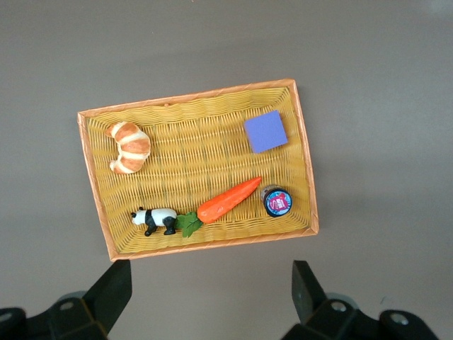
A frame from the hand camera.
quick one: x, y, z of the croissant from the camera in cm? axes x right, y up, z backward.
(-17.1, 5.0, -49.9)
